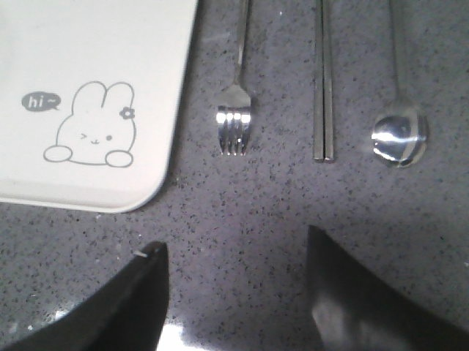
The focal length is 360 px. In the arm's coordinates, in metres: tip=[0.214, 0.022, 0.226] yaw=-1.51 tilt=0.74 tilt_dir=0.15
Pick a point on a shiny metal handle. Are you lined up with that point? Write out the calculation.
Shiny metal handle: at (245, 17)
Spot straight below the gripper: (258, 288)
Offset right in the picture ≈ -0.001 m
Offset up in the picture ≈ 0.211 m
Picture right, in the arm's axes = (cos(yaw), sin(yaw)) = (cos(-1.51), sin(-1.51)) = (0.061, -0.998)
Picture up, in the arm's axes = (-sin(yaw), cos(yaw)) = (0.998, 0.061)
Move = offset right · picture right + offset up · picture up = -0.001 · (0.061, -0.998) + 0.211 · (0.998, 0.061) = (0.211, 0.014) m
New position = tip + move = (0.214, 0.022) + (0.211, 0.014) = (0.425, 0.036) m
Length of the move = √(0.211² + 0.014²) = 0.211 m
Lined up (within 0.02 m)? 0.211 ≥ 0.02, so no
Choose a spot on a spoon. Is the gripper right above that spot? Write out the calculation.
Spoon: at (401, 129)
Spot straight below the gripper: (258, 288)
Offset right in the picture ≈ 0.105 m
Offset up in the picture ≈ 0.104 m
Picture right, in the arm's axes = (cos(yaw), sin(yaw)) = (cos(-1.51), sin(-1.51)) = (0.061, -0.998)
Picture up, in the arm's axes = (-sin(yaw), cos(yaw)) = (0.998, 0.061)
Move = offset right · picture right + offset up · picture up = 0.105 · (0.061, -0.998) + 0.104 · (0.998, 0.061) = (0.110, -0.098) m
New position = tip + move = (0.214, 0.022) + (0.110, -0.098) = (0.324, -0.076) m
Length of the move = √(0.110² + (-0.098)²) = 0.147 m
Lined up (within 0.02 m)? 0.147 ≥ 0.02, so no
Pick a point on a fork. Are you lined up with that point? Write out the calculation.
Fork: at (233, 115)
Spot straight below the gripper: (258, 288)
Offset right in the picture ≈ -0.013 m
Offset up in the picture ≈ 0.121 m
Picture right, in the arm's axes = (cos(yaw), sin(yaw)) = (cos(-1.51), sin(-1.51)) = (0.061, -0.998)
Picture up, in the arm's axes = (-sin(yaw), cos(yaw)) = (0.998, 0.061)
Move = offset right · picture right + offset up · picture up = -0.013 · (0.061, -0.998) + 0.121 · (0.998, 0.061) = (0.120, 0.020) m
New position = tip + move = (0.214, 0.022) + (0.120, 0.020) = (0.334, 0.042) m
Length of the move = √(0.120² + 0.020²) = 0.122 m
Lined up (within 0.02 m)? 0.122 ≥ 0.02, so no
